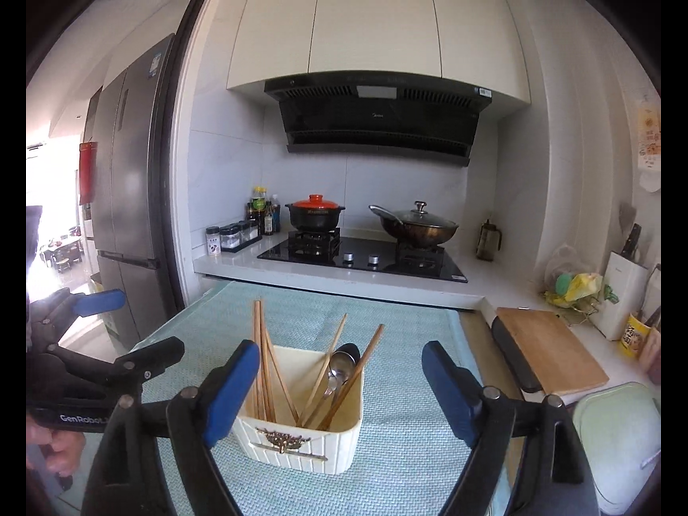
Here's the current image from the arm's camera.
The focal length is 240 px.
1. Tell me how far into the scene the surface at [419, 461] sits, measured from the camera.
265 mm.
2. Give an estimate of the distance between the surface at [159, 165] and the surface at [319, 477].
993 mm.
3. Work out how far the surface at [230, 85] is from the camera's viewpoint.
736 mm.
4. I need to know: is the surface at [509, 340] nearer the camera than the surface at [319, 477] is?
No.
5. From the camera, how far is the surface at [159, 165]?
635 mm.
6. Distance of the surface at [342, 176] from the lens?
1172 mm.
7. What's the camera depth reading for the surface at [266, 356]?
310 mm.
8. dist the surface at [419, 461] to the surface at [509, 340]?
346 mm.
